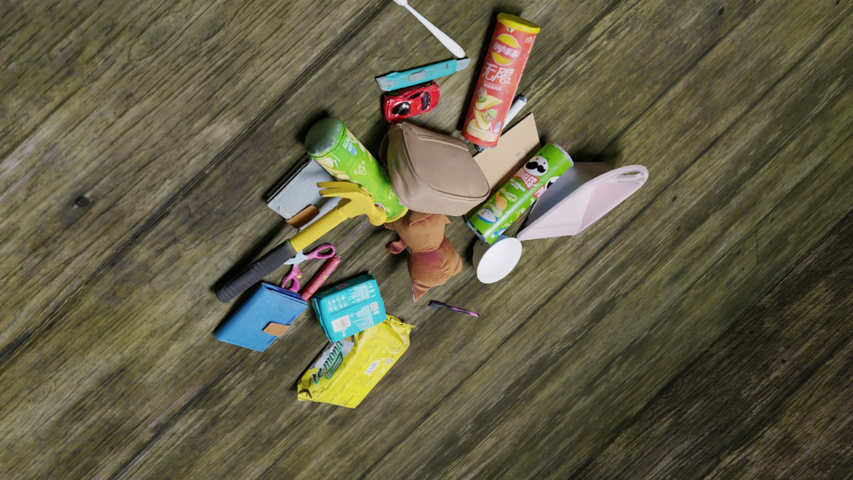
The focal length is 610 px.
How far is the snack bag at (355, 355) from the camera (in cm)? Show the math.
Edge pixels: (394, 316), (316, 402)
Real size parallel to the image plane ≈ 24.2 cm
Size in pixels = √((394 - 316)² + (402 - 316)²) = 116 px
Depth = focal length · real size / size in pixels = 610 · 24.2 / 116 = 127.3 cm
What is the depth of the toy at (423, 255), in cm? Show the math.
Edge pixels: (407, 212), (444, 283)
Real size parallel to the image plane ≈ 15.0 cm
Size in pixels = √((444 - 407)² + (283 - 212)²) = 80 px
Depth = focal length · real size / size in pixels = 610 · 15.0 / 80 = 114.4 cm
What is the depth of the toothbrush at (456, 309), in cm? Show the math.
Edge pixels: (428, 303), (479, 314)
Real size parallel to the image plane ≈ 12.0 cm
Size in pixels = √((479 - 428)² + (314 - 303)²) = 52 px
Depth = focal length · real size / size in pixels = 610 · 12.0 / 52 = 140.8 cm
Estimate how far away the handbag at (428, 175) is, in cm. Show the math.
Edge pixels: (386, 169), (481, 169)
Real size parallel to the image plane ≈ 15.7 cm
Size in pixels = 481 - 386 = 95 px
Depth = focal length · real size / size in pixels = 610 · 15.7 / 95 = 100.8 cm
